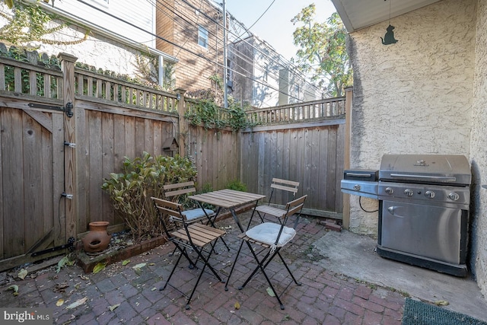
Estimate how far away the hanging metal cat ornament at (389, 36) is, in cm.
292.0
